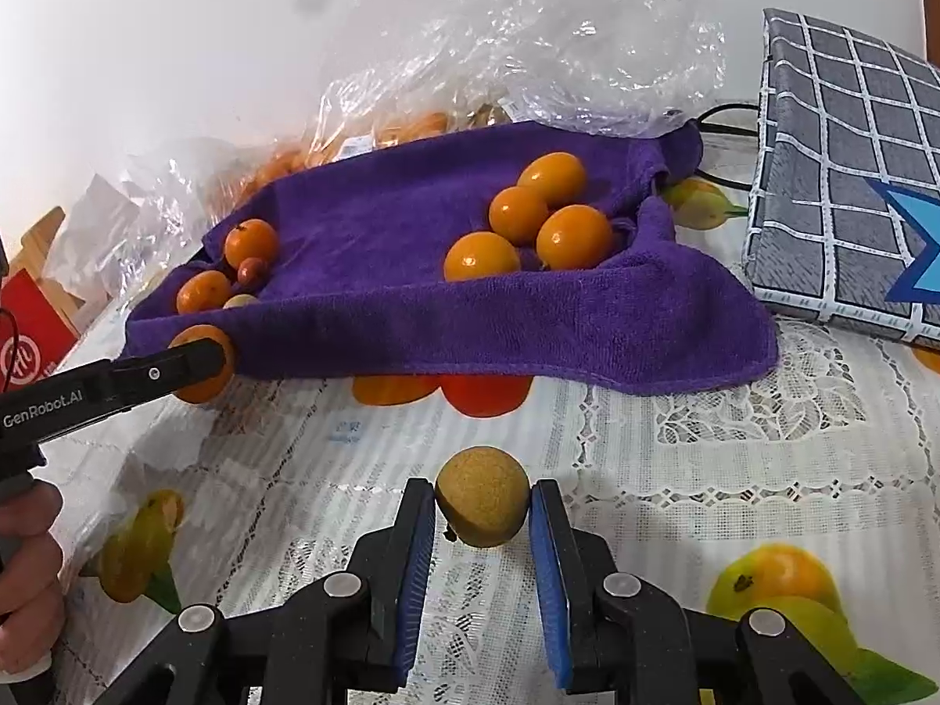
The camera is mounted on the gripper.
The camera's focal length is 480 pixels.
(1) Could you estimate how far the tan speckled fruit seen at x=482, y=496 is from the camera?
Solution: In camera coordinates, the tan speckled fruit seen at x=482, y=496 has a depth of 11.0 centimetres.
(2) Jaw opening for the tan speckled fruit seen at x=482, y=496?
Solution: Measured across, the tan speckled fruit seen at x=482, y=496 comes to 2.2 centimetres.
